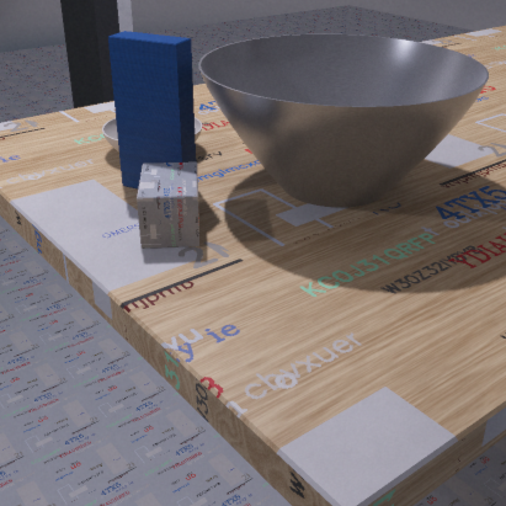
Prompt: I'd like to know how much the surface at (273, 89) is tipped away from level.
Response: ~58 degrees

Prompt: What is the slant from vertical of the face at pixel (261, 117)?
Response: ~27 degrees

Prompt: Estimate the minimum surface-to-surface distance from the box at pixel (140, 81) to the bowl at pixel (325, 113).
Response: ~0.5 centimeters

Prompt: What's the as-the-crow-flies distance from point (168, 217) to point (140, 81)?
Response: ~13.1 centimeters

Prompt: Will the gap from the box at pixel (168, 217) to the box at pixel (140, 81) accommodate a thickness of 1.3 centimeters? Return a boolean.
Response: true

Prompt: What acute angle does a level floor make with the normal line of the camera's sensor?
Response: ~29 degrees

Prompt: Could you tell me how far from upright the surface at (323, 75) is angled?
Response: ~32 degrees

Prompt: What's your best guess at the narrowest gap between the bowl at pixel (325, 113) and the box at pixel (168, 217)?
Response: ~4.2 centimeters

